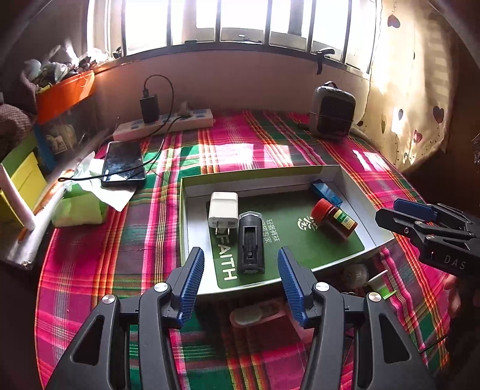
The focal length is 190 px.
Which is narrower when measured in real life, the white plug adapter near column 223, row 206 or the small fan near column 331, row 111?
white plug adapter
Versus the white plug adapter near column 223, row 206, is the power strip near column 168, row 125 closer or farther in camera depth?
farther
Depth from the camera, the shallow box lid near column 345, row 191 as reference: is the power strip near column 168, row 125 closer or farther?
farther
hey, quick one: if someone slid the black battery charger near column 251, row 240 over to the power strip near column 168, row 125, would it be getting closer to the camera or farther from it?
farther
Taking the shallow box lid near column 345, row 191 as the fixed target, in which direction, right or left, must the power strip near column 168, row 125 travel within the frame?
right
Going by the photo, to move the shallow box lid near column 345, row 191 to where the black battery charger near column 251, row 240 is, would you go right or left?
left
